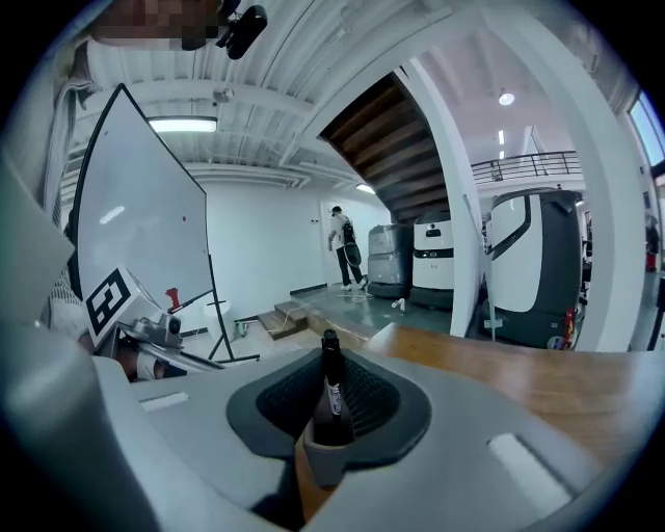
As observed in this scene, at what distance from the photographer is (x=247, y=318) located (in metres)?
2.549

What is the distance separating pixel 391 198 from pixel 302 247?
193.9 centimetres

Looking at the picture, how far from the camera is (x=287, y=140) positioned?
1967 mm

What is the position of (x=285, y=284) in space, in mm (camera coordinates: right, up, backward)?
(-925, -294, -2975)

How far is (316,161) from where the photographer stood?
2.543m

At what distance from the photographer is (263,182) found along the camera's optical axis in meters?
2.563

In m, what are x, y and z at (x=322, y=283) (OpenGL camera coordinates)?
(-0.227, -0.314, -3.468)

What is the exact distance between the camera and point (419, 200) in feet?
7.499

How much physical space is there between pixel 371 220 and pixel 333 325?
351.0 centimetres

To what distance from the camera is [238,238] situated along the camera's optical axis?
248.6cm

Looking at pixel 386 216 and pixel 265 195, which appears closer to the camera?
pixel 265 195

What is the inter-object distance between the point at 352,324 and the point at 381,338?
1.138 m

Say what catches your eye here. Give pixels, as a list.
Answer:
- black pen (330, 394)
- distant person (343, 244)

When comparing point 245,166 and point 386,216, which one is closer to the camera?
point 245,166

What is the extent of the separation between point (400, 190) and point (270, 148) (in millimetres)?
2181

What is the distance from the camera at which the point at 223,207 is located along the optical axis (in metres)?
2.318

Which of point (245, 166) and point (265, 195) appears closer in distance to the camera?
point (245, 166)

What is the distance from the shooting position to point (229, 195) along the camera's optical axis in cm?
235.3
